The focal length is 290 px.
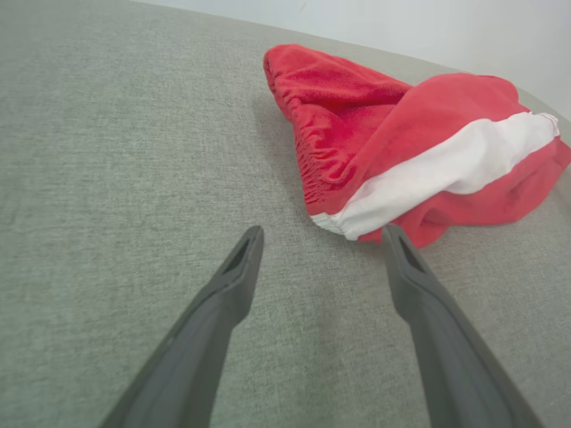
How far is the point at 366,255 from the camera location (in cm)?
15.7

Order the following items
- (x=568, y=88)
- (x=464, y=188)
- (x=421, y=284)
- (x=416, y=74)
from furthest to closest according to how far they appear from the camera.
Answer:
(x=568, y=88) → (x=416, y=74) → (x=464, y=188) → (x=421, y=284)

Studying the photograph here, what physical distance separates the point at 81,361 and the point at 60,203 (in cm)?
7.0

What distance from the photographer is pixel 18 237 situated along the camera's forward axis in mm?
125

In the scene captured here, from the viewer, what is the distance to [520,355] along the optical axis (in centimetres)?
14.0

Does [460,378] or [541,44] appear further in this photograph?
[541,44]

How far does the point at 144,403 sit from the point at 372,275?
0.399 ft

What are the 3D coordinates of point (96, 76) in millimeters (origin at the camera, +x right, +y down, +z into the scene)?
(-120, -87, 196)

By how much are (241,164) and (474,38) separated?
754 mm

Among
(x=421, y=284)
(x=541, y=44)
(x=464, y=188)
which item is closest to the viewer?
(x=421, y=284)

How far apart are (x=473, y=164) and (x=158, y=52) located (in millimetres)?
237

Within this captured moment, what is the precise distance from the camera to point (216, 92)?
0.213 meters

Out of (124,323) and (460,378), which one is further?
(124,323)

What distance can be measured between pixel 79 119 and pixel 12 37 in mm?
113

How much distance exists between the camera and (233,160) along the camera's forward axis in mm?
174

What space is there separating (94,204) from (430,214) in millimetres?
162

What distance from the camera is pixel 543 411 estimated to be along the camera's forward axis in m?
0.124

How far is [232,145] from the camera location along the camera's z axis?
18.2cm

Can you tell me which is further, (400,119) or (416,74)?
(416,74)

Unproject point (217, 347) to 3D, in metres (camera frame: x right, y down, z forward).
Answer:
(-0.017, 0.034, 0.074)

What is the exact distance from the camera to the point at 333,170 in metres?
0.134

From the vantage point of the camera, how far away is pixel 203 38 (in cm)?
27.4

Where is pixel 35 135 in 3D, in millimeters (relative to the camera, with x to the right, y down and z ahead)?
(-126, -40, 157)
